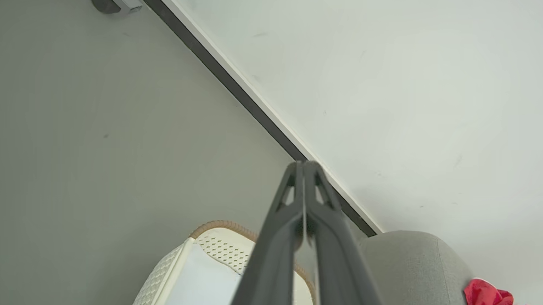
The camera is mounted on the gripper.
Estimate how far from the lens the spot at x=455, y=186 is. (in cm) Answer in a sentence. The camera is separated from the spot at x=455, y=186 by 79.0 cm.
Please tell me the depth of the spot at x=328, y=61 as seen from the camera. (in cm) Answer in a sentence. The z-distance from the camera to the spot at x=328, y=61 is 68.4 cm.
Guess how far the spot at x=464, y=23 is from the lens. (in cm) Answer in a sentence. The spot at x=464, y=23 appears at a camera distance of 53.8 cm.
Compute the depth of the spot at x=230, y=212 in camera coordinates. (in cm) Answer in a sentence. The spot at x=230, y=212 sits 63.7 cm from the camera.
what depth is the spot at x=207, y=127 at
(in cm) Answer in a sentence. The z-distance from the camera to the spot at x=207, y=127 is 70.7 cm.
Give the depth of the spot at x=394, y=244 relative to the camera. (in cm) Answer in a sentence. The spot at x=394, y=244 has a depth from the camera of 66.5 cm.
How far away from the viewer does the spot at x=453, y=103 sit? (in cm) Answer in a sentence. Looking through the camera, the spot at x=453, y=103 is about 64.7 cm away.
